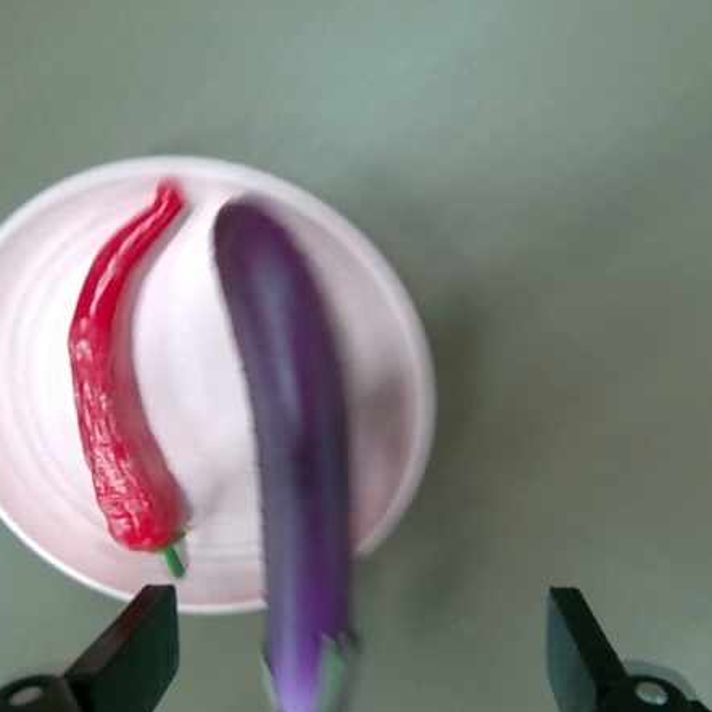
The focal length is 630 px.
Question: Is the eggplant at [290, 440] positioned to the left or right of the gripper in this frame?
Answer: Left

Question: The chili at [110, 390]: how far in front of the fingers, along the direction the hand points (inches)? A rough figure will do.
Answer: 4 inches

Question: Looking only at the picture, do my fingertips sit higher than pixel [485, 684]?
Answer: Yes

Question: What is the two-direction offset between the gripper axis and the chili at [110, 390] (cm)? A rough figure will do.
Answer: 11 centimeters left and 4 centimeters up

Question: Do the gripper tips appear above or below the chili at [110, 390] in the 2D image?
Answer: Below

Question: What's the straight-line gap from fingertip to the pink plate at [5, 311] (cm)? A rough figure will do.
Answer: 20 centimeters

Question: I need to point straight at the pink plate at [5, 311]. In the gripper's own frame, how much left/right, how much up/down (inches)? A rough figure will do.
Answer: 6 inches left and 3 inches up

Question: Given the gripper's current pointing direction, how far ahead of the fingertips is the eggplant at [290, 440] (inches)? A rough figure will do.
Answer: 3 inches

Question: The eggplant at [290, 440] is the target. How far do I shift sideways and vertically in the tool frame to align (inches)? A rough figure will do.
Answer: 1 inch left and 1 inch up

